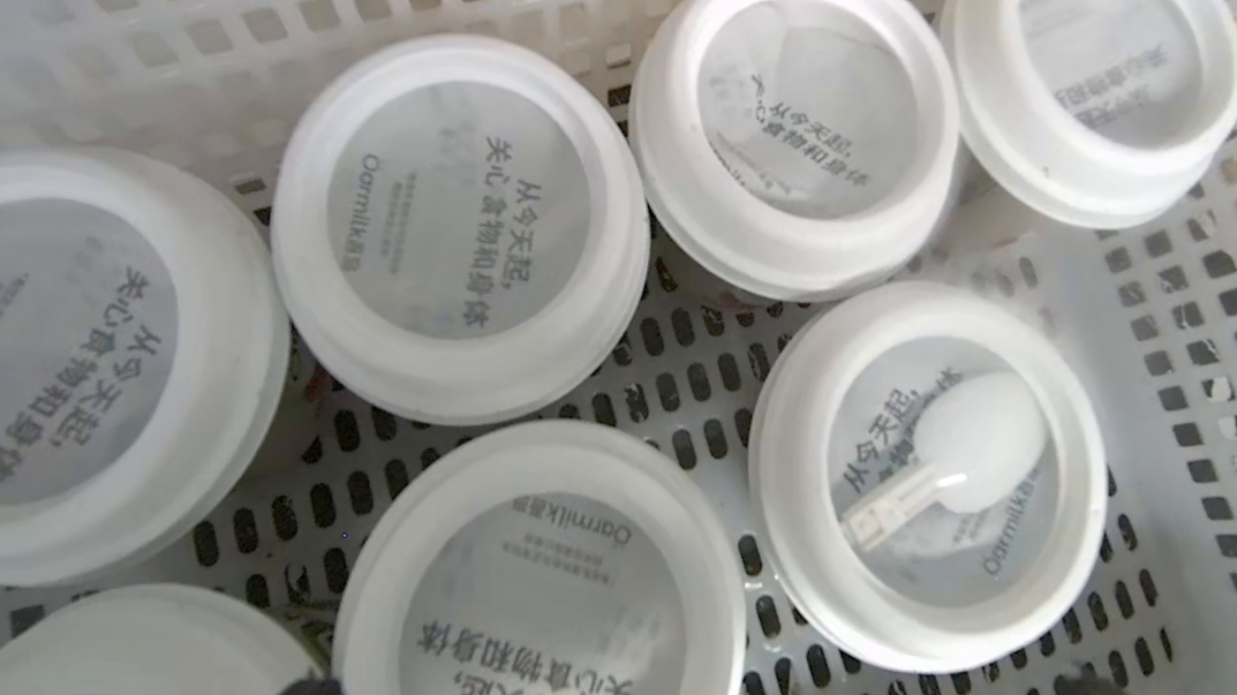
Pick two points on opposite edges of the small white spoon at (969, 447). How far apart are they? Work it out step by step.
Physical size ≈ 4.7 cm
Edges: (841, 521), (1039, 408)
Apparent size = sqrt((1039 - 841)^2 + (521 - 408)^2) = 228 px
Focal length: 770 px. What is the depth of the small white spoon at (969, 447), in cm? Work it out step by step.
Distance = focal length * physical size / apparent size = 770 * 4.7 / 228 = 15.9 cm
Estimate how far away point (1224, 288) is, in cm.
21.5
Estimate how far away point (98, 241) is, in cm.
13.4
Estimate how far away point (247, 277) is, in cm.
13.6
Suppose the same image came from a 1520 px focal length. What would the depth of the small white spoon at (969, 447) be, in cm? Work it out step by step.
Distance = focal length * physical size / apparent size = 1520 * 4.7 / 228 = 31.3 cm
